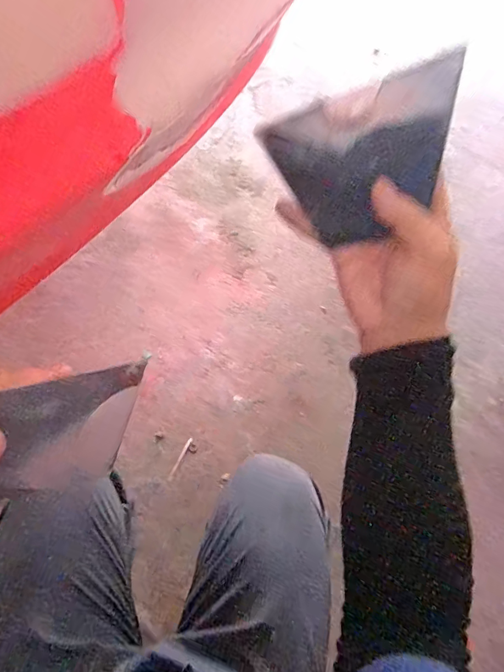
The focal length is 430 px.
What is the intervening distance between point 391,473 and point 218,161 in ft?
3.27

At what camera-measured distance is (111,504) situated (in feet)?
1.77

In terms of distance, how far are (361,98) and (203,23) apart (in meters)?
0.10

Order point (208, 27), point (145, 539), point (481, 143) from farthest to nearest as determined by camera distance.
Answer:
point (481, 143), point (145, 539), point (208, 27)

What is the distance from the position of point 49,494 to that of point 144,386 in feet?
1.30

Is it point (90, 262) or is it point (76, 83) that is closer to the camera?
point (76, 83)

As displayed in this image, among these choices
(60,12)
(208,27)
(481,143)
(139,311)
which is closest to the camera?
(60,12)

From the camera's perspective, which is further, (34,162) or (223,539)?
(223,539)

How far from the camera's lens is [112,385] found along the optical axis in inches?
8.61

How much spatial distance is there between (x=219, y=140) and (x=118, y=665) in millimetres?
1113

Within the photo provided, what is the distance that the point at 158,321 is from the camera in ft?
3.12

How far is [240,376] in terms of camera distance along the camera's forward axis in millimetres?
872

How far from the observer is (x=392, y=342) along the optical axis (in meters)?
0.31

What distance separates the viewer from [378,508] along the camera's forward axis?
0.33 m

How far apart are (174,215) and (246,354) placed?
40.6 cm

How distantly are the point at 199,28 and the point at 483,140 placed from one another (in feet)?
3.63

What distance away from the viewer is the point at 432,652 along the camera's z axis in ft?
0.94

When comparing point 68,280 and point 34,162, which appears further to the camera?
point 68,280

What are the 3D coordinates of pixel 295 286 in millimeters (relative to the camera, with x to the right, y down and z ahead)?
(98, -111, 972)

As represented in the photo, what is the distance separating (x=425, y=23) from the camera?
1.13 metres

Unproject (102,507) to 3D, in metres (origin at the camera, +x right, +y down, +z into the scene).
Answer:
(-0.182, 0.208, 0.528)

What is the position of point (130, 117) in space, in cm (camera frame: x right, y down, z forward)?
(-6.9, -12.4, 24.6)

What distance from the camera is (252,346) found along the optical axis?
905mm
